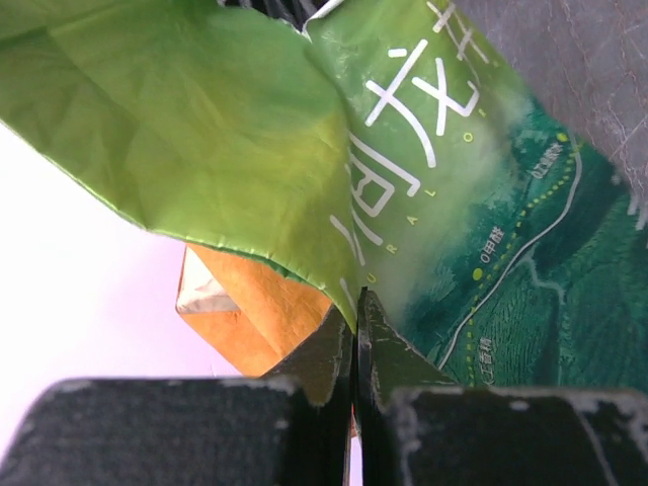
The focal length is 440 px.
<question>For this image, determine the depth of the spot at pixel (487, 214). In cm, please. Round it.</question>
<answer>Roughly 16 centimetres.</answer>
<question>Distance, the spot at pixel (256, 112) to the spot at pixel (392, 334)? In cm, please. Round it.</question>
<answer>Roughly 7 centimetres in a straight line.</answer>
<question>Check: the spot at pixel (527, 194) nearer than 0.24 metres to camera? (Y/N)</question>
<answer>Y</answer>
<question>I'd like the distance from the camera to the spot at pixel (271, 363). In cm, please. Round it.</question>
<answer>Around 37 centimetres.</answer>
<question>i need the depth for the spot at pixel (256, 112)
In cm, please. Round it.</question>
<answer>It's 12 centimetres away.</answer>
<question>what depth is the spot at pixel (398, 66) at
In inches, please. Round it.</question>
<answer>6 inches or so.</answer>
